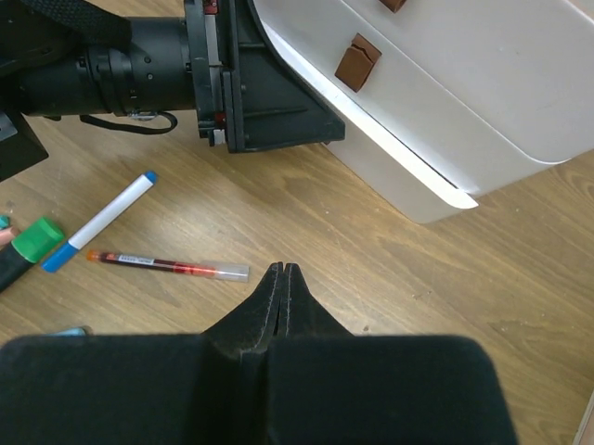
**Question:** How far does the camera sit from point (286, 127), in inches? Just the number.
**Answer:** 9.6

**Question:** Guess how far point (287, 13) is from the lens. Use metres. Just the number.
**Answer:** 0.261

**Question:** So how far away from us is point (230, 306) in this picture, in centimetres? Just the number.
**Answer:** 32.8

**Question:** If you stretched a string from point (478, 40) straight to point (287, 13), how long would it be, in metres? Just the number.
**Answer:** 0.145

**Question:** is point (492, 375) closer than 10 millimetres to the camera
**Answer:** no

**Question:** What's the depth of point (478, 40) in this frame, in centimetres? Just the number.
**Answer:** 17.2

